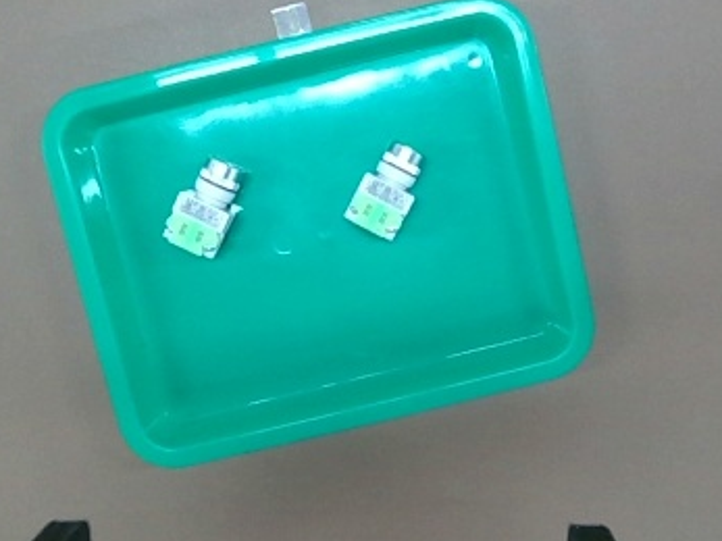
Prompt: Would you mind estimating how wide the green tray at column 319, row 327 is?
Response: approximately 0.330 m

